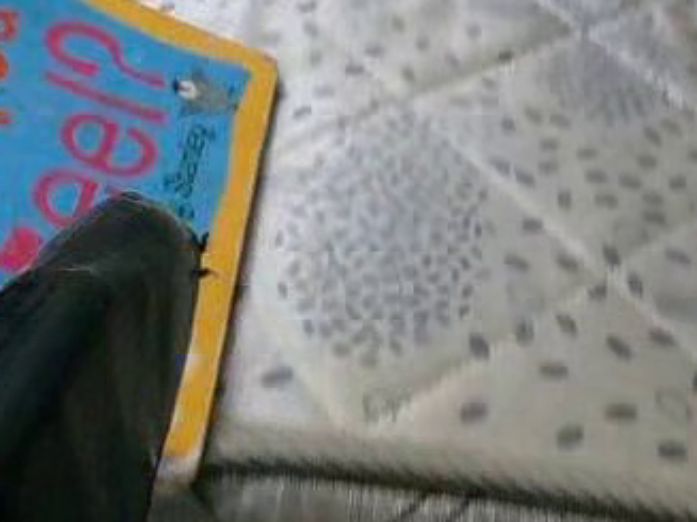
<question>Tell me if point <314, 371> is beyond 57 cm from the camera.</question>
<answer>No.</answer>
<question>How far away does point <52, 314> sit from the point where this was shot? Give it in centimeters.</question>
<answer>Roughly 7.1 cm.</answer>
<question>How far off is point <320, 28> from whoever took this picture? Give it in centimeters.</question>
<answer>Roughly 35.1 cm.</answer>
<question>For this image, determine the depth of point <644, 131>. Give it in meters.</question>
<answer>Roughly 0.333 m.</answer>
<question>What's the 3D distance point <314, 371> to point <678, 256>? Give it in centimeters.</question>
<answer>Roughly 13.6 cm.</answer>
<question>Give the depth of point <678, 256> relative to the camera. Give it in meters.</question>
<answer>Roughly 0.291 m.</answer>
